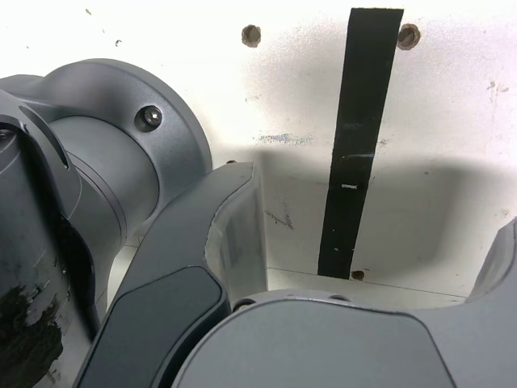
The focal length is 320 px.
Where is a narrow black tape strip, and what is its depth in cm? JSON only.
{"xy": [358, 146], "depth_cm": 15.4}
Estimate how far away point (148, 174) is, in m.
0.154
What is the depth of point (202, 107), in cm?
15.9
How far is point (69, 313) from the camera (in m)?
0.110
